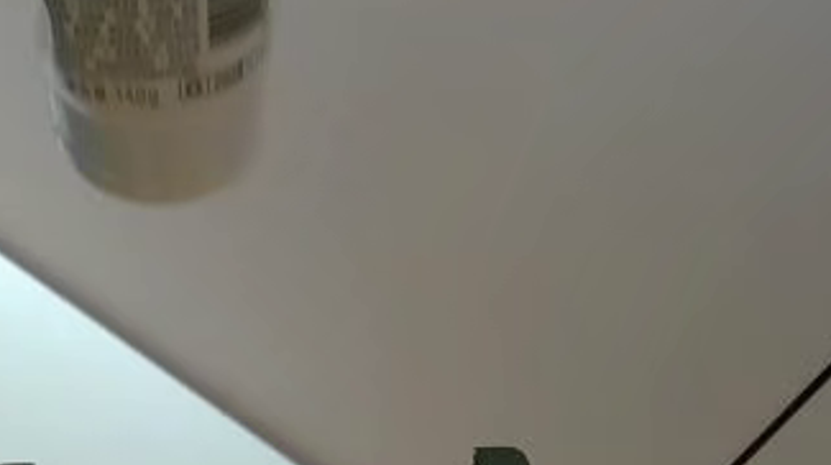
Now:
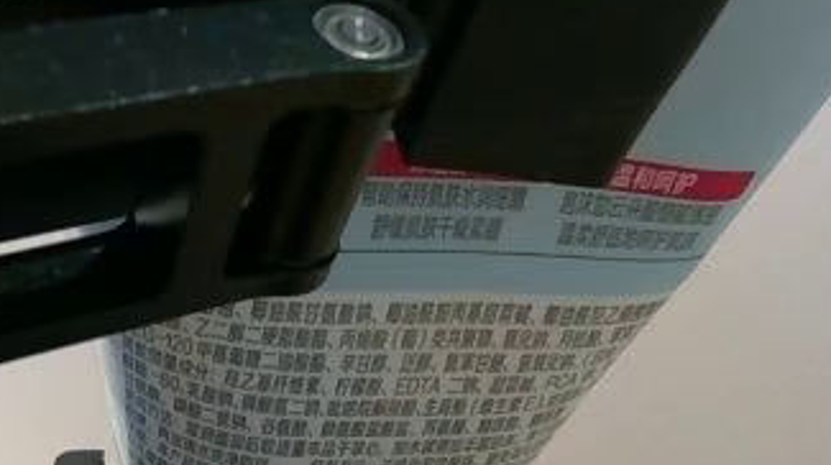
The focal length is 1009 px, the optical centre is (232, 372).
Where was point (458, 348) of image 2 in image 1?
out of view
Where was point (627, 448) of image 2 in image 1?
[608, 77]
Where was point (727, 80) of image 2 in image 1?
out of view
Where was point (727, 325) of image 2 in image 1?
out of view
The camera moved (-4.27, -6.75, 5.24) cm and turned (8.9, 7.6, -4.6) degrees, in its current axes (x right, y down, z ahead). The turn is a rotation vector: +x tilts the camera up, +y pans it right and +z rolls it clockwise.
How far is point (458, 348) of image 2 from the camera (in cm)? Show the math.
Same point in image 1: out of view, so can't triangulate
Estimated depth: about 9.9 cm
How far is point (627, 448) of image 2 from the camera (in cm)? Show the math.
Same point in image 1: (608, 77)
Lens distortion: small
Corrected for the turn = (608, 77) rotated by (-8.9, -7.6, 4.6) degrees = (468, 273)
Shift in y = 273 - 448 = -175 px
Pixels from centre = 273 - 372 = -99 px
Depth = (focal length * move down - pixels from centre * move ahead) / shift = (1009 * (-6.75) - (-99) * 5.24) / (-175) = (-6810.75 - (-518.76)) / (-175) = -6291.99 / (-175) = 36.0 cm
